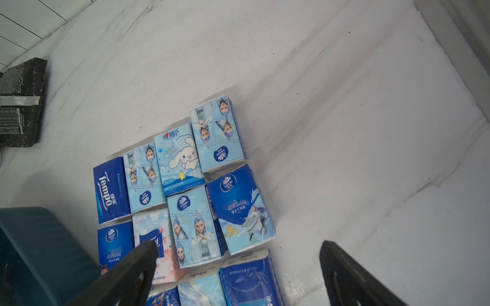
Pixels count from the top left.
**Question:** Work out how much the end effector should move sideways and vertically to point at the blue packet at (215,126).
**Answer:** 1.1 in to the left, 1.0 in up

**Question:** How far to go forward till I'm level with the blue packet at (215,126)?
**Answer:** 4.9 in

